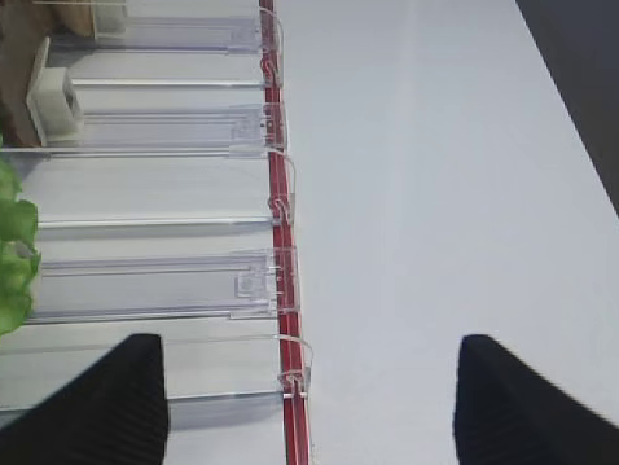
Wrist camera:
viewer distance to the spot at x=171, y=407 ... 29.2 cm
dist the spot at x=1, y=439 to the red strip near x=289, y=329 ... 24.3 cm
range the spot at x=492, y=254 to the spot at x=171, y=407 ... 19.3 cm
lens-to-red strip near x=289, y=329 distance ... 32.0 cm
